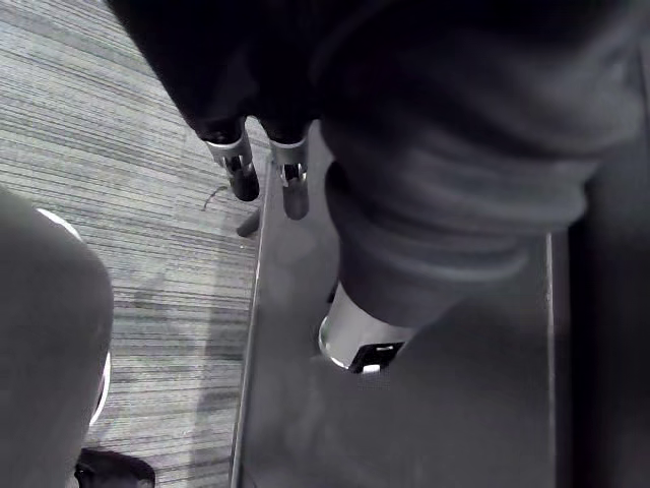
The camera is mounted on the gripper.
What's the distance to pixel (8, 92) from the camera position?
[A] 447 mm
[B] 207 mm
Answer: A
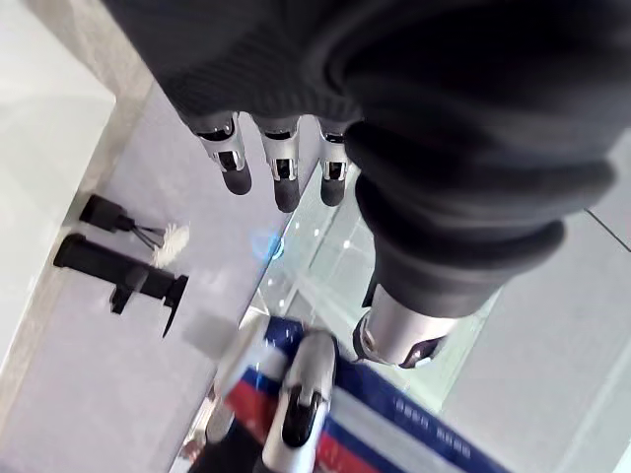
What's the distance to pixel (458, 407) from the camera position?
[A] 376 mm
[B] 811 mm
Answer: B
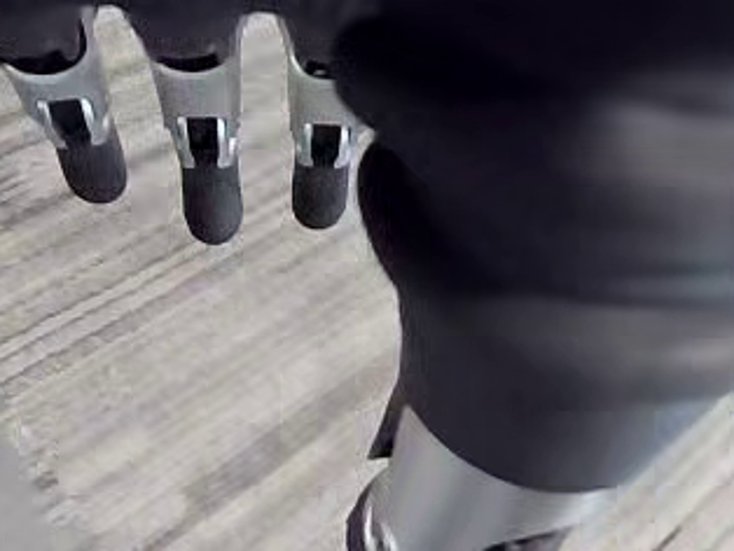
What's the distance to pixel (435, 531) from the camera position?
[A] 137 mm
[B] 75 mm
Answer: A
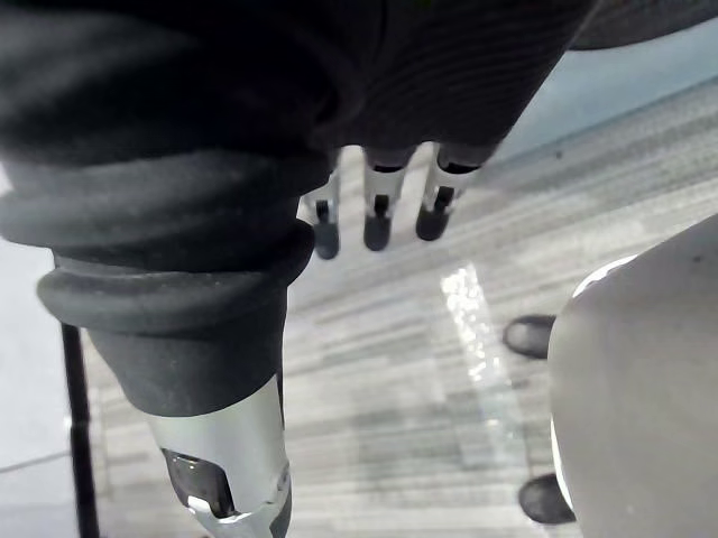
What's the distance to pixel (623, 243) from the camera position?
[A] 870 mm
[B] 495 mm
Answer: B
